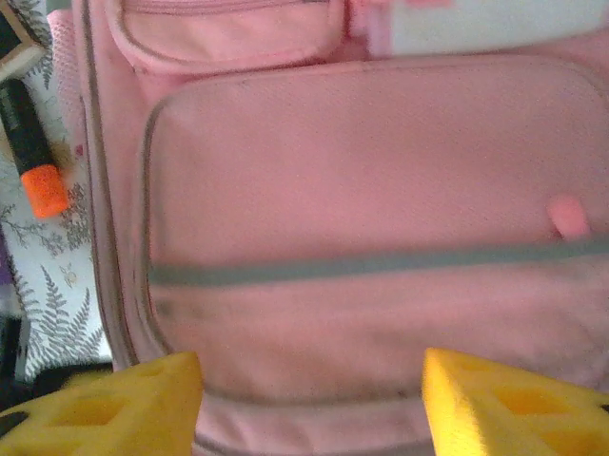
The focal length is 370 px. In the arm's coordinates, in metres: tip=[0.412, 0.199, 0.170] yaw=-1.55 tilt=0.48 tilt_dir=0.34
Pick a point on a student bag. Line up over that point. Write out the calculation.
Student bag: at (362, 190)
Where the gripper would land: (338, 307)
Error right in the image ≈ 0.011 m
Error up in the image ≈ 0.055 m
Image right, in the arm's axes = (cos(yaw), sin(yaw)) = (cos(-1.55), sin(-1.55)) = (0.021, -1.000)
Image up, in the arm's axes = (-sin(yaw), cos(yaw)) = (1.000, 0.021)
Move = error right × image right + error up × image up = 0.011 × (0.021, -1.000) + 0.055 × (1.000, 0.021) = (0.055, -0.010) m
Goal = tip + move = (0.412, 0.199) + (0.055, -0.010) = (0.467, 0.189) m
Length of the move = √(0.055² + (-0.010)²) = 0.056 m
Lined up before the move (within 0.02 m)? 0.056 ≥ 0.02, so no
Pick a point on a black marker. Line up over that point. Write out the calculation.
Black marker: at (29, 142)
Where the gripper would land: (338, 307)
Error right in the image ≈ -0.229 m
Error up in the image ≈ 0.106 m
Image right, in the arm's axes = (cos(yaw), sin(yaw)) = (cos(-1.55), sin(-1.55)) = (0.021, -1.000)
Image up, in the arm's axes = (-sin(yaw), cos(yaw)) = (1.000, 0.021)
Move = error right × image right + error up × image up = -0.229 × (0.021, -1.000) + 0.106 × (1.000, 0.021) = (0.101, 0.231) m
Goal = tip + move = (0.412, 0.199) + (0.101, 0.231) = (0.513, 0.430) m
Length of the move = √(0.101² + 0.231²) = 0.252 m
Lined up before the move (within 0.02 m)? 0.252 ≥ 0.02, so no
